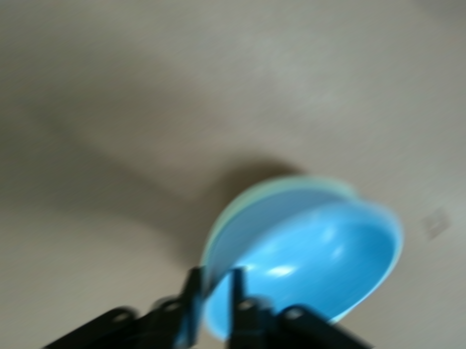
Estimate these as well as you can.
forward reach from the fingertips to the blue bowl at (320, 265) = 8 centimetres
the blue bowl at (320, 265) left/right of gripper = right
